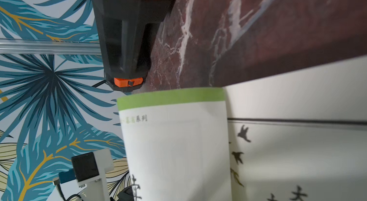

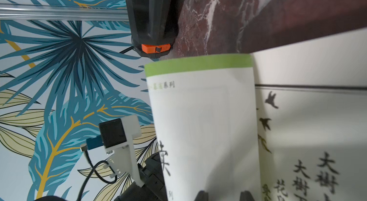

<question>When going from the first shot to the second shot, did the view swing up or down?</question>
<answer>Down.</answer>
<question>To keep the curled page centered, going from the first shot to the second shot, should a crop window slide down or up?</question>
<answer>Up.</answer>
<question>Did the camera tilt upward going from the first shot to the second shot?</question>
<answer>No.</answer>
